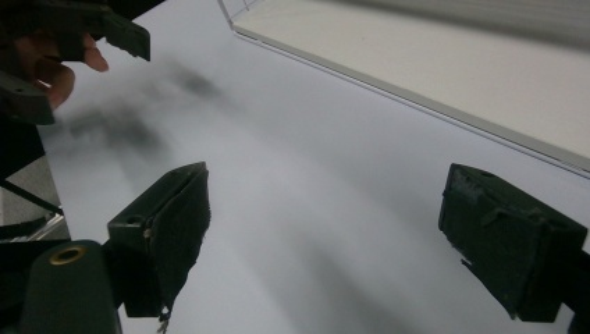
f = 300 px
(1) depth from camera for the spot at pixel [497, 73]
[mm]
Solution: 200
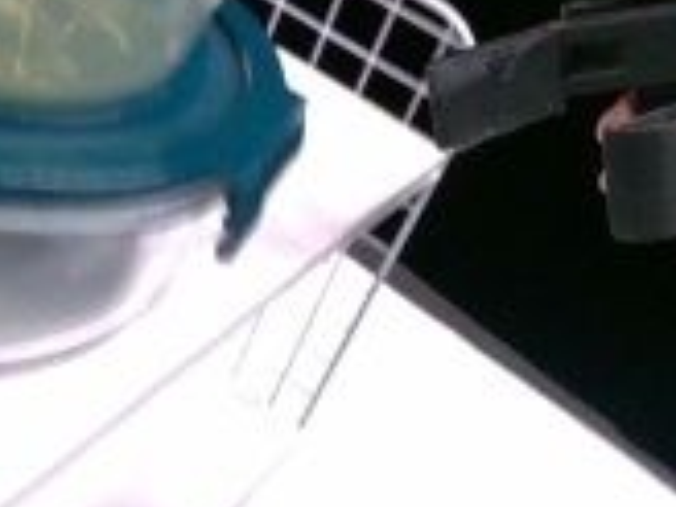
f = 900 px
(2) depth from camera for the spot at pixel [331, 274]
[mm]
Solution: 651
